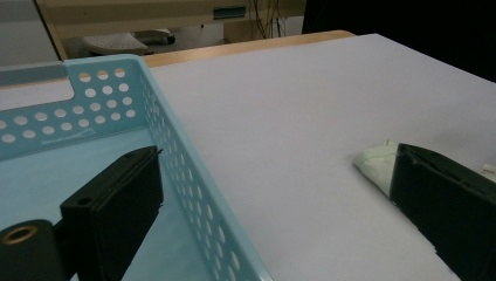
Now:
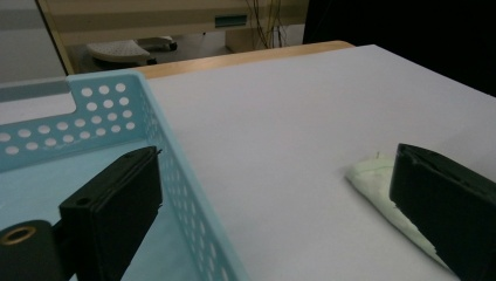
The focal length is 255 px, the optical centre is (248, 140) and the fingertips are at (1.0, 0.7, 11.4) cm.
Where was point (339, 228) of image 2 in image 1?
[349, 216]
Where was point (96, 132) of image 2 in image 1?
[95, 120]
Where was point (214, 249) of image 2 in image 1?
[224, 236]
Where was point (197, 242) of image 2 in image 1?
[203, 230]
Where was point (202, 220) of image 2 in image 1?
[211, 206]
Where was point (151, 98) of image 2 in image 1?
[153, 85]
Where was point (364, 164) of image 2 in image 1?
[373, 150]
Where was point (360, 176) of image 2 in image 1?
[369, 162]
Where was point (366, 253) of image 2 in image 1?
[377, 241]
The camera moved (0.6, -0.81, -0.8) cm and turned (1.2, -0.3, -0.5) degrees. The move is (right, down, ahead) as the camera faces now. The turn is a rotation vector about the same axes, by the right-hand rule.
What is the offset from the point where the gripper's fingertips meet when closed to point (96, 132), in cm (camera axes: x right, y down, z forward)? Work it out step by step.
In image 1: (95, 120)
Lens distortion: small
With the camera's turn undone = (95, 120) rotated by (-1.2, 0.3, 0.5) degrees = (97, 124)
Shift in y = 124 - 132 = -8 px, too small to triangulate
Depth ~ 27.0 cm
Right of the camera = (x - centre x) * depth / focal length = (96 - 248) * 27.0 / 255 = -16.1 cm
Down from the camera = (y - centre y) * depth / focal length = (132 - 140) * 27.0 / 255 = -0.8 cm
Offset = (right, down, depth) - fingertips = (-16.1, -0.8, 27.0) - (1.0, 0.7, 11.4) = (-17.1, -1.5, 15.6) cm
If I closed now, would that point be between the fingertips? no
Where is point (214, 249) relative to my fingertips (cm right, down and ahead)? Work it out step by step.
In image 1: (224, 236)
Lens distortion: small
With the camera's turn undone = (224, 236) rotated by (-1.2, 0.3, 0.5) degrees = (224, 242)
Shift in x = 224 - 214 = 10 px
Pixels from centre = 224 - 248 = -24 px
Depth = (focal length * move right - pixels from centre * move ahead) / shift = (255 * 0.6 - (-24) * (-0.8)) / 10 = (153 - 19.2) / 10 = 133.8 / 10 = 13.4 cm
Right of the camera = (x - centre x) * depth / focal length = (214 - 248) * 13.4 / 255 = -1.8 cm
Down from the camera = (y - centre y) * depth / focal length = (249 - 140) * 13.4 / 255 = 5.7 cm
Offset = (right, down, depth) - fingertips = (-1.8, 5.7, 13.4) - (1.0, 0.7, 11.4) = (-2.8, 5.0, 2.0) cm
If I closed now, would that point be between the fingertips? no
